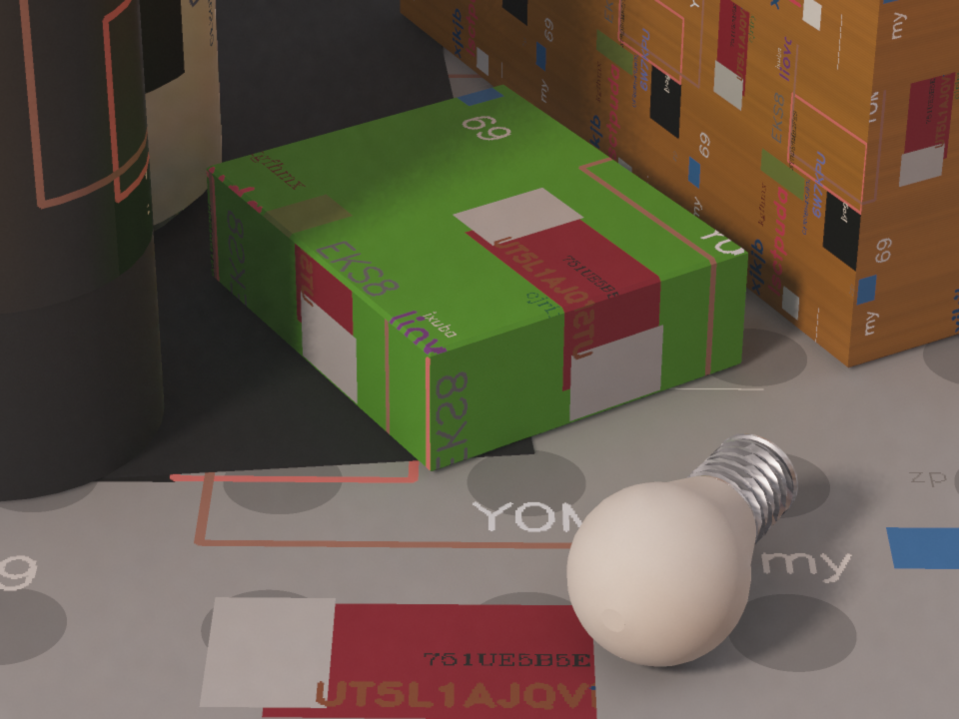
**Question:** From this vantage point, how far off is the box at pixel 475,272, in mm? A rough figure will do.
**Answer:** 538 mm

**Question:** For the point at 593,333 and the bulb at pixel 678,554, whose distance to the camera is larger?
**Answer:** the point at 593,333

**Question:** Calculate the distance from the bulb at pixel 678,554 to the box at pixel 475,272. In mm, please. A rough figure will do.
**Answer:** 98 mm

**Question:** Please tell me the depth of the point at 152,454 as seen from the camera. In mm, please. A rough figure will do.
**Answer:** 532 mm

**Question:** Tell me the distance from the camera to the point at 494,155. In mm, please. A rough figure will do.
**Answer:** 580 mm

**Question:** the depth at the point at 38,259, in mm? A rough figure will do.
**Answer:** 495 mm

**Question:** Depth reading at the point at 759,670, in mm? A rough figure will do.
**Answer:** 478 mm

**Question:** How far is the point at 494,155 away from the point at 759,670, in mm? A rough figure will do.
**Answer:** 146 mm

